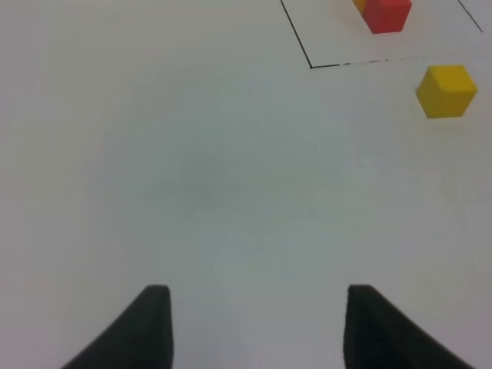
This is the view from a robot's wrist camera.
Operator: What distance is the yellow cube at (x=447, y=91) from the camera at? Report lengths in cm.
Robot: 47.4
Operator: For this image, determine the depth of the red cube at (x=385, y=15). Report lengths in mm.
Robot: 578
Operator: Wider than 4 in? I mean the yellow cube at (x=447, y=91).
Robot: no
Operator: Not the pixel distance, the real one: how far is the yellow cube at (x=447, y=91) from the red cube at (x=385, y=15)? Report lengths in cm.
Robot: 15.8
